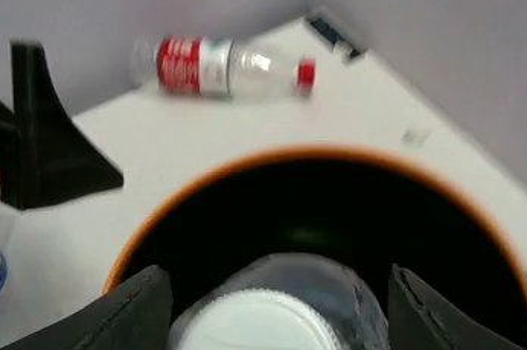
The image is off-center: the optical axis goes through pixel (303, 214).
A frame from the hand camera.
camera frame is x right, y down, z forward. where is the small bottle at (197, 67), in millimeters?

(-128, -177, 718)

